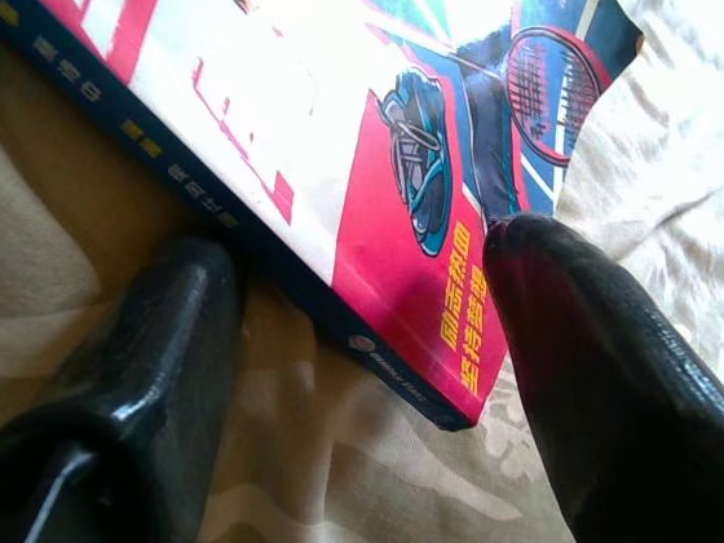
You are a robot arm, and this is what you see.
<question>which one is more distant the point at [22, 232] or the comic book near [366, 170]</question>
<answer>Probably the comic book near [366, 170].</answer>
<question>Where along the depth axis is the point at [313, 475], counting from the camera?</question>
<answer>Around 10 centimeters.</answer>
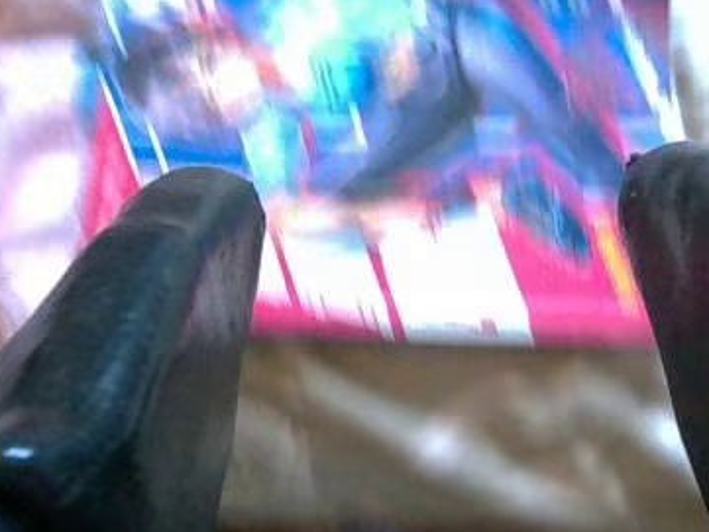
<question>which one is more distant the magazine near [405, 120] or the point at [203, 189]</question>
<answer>Probably the magazine near [405, 120].</answer>
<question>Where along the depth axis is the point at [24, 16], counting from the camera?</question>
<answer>Around 29 centimeters.</answer>
